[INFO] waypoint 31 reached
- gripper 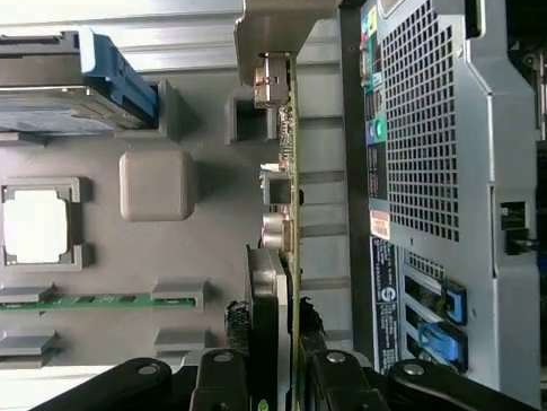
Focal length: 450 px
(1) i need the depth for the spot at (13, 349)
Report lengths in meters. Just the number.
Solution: 0.294
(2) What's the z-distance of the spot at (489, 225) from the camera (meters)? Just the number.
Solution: 0.170
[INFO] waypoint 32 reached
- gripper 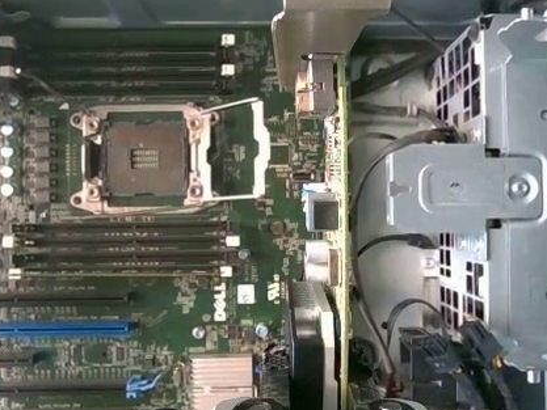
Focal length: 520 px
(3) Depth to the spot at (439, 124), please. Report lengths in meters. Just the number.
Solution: 0.355
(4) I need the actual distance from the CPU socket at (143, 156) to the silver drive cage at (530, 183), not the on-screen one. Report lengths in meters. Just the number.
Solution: 0.246
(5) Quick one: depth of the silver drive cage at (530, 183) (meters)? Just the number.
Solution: 0.278
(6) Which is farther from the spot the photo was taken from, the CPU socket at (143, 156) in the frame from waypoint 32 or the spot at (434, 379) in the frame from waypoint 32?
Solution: CPU socket at (143, 156) in the frame from waypoint 32
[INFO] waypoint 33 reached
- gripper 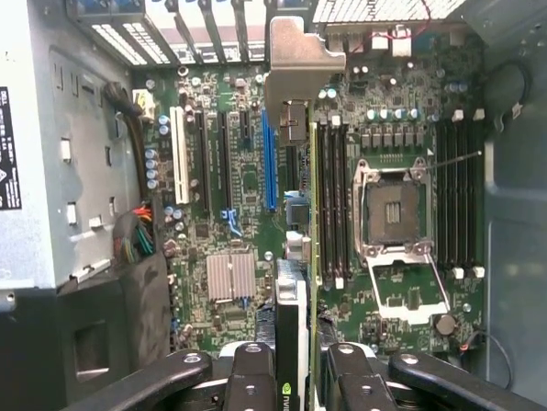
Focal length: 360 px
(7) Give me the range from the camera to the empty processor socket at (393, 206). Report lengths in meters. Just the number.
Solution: 0.346
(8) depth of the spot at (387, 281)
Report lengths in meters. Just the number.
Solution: 0.352
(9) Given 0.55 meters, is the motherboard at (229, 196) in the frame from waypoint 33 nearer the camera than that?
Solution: Yes
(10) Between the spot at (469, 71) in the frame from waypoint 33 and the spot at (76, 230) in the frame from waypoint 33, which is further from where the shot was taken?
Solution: spot at (469, 71) in the frame from waypoint 33
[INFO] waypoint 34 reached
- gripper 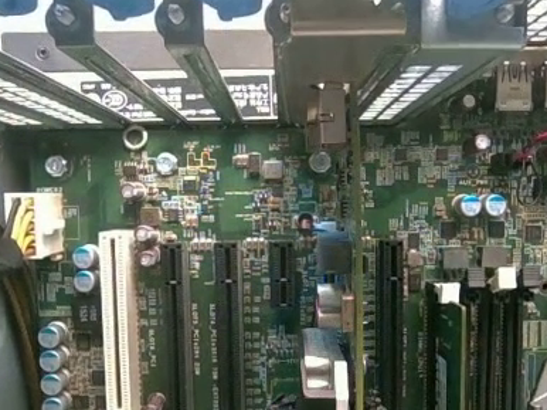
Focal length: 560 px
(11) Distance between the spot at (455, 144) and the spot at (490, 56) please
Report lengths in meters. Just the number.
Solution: 0.106
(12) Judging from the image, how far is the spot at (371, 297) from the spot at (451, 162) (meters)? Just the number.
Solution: 0.060
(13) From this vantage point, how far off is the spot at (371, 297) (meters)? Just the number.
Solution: 0.213
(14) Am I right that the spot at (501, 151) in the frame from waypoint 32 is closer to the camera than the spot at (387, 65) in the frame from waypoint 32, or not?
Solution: Yes
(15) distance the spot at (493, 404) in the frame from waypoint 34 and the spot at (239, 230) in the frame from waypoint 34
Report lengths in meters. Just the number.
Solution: 0.121
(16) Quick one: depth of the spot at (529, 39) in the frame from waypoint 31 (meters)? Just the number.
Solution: 0.316
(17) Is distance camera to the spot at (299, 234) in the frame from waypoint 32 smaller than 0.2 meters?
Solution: No
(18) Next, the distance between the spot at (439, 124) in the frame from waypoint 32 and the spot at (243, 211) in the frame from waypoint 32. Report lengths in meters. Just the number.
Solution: 0.148
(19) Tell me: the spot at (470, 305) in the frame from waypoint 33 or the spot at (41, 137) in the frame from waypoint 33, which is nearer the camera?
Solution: spot at (41, 137) in the frame from waypoint 33
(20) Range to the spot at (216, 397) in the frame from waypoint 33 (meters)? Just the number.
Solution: 0.094
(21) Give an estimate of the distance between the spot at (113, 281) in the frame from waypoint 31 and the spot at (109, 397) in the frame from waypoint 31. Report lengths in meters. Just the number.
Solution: 0.246
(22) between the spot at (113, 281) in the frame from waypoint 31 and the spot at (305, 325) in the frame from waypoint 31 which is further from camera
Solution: spot at (113, 281) in the frame from waypoint 31
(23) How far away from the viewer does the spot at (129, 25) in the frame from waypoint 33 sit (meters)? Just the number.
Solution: 0.239
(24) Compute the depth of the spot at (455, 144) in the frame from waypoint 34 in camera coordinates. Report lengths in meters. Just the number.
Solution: 0.213
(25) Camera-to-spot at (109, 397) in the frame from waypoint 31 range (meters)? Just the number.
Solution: 0.087
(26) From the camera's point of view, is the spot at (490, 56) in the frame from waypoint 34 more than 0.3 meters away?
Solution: No
